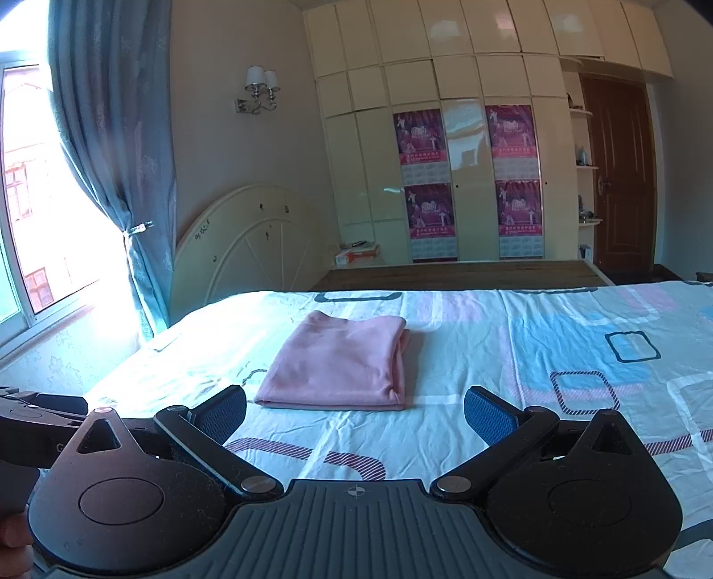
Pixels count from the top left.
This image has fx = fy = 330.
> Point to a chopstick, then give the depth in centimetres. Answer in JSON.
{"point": null, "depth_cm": null}
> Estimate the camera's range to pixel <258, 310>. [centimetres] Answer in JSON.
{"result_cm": 94}
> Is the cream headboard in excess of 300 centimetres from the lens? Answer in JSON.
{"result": false}
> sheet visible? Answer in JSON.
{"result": true}
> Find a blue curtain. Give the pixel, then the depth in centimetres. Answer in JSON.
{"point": [120, 178], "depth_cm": 80}
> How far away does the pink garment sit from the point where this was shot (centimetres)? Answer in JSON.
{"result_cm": 52}
